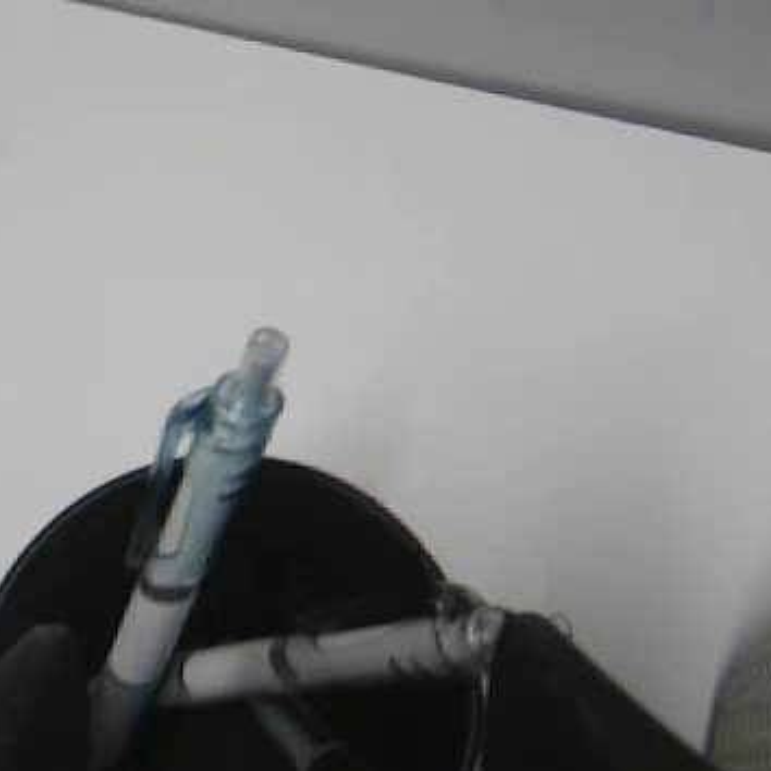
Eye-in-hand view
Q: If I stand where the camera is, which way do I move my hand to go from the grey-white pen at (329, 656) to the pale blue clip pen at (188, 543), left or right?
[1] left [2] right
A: [1] left
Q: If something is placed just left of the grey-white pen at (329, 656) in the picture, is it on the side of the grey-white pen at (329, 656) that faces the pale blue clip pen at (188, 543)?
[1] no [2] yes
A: [2] yes
